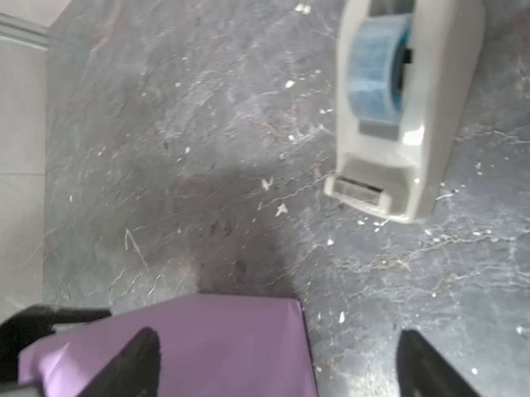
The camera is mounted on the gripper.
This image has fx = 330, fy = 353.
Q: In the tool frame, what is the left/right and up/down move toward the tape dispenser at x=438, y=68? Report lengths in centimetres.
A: right: 7.0 cm / up: 5.7 cm
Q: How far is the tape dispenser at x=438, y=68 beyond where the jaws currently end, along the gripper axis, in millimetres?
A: about 80 mm
